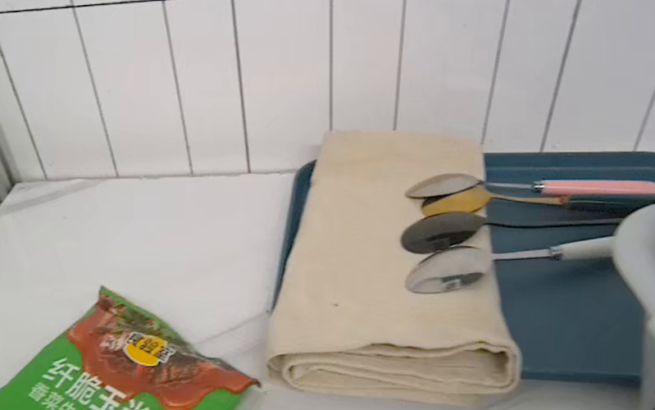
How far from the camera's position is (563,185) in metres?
0.458

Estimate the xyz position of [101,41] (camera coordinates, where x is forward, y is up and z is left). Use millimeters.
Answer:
(484, 135, 203)

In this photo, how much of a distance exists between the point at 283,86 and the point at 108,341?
0.276 meters

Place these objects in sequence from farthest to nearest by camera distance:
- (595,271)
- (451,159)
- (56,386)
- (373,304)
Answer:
(451,159)
(595,271)
(373,304)
(56,386)

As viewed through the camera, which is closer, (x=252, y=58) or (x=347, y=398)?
(x=347, y=398)

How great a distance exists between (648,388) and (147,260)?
0.317 metres

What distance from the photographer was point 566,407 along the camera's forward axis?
1.004ft

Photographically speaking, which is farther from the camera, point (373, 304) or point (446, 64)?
point (446, 64)

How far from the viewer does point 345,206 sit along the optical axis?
1.394ft

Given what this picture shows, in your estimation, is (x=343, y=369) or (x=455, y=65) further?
(x=455, y=65)

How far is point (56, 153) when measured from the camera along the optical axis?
0.530 metres

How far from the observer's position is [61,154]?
530 millimetres

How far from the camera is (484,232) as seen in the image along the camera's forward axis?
0.407 metres

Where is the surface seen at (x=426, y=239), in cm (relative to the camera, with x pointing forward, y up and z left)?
(39.4, -2.5, -6.4)

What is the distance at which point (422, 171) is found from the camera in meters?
0.465

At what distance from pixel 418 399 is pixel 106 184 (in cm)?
34.3

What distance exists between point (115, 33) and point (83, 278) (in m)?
0.211

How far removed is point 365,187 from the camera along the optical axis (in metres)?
0.445

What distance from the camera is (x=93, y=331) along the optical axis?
32.5cm

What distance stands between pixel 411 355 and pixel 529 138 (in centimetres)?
29.1

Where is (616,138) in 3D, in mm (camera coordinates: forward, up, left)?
(540, 48, -239)

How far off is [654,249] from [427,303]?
11.4 centimetres

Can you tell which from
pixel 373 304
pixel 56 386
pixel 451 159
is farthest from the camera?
pixel 451 159
